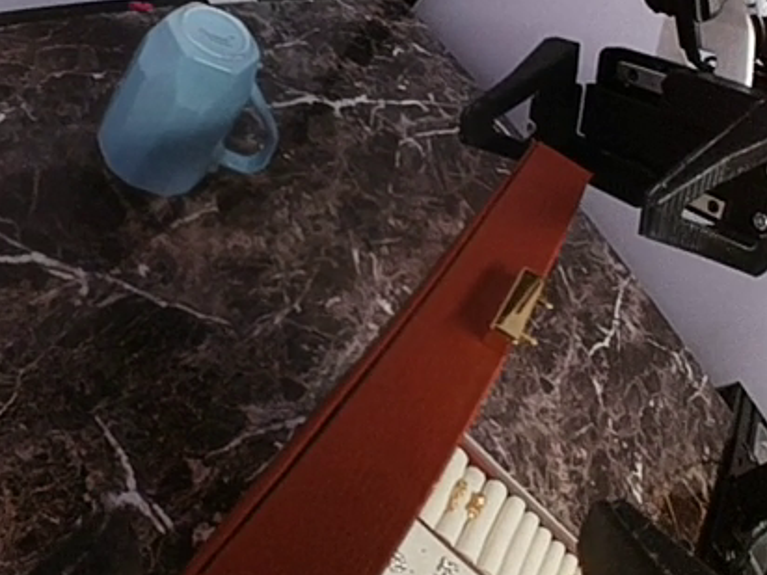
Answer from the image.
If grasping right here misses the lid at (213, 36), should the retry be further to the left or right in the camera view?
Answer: left
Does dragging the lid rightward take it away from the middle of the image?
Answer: no
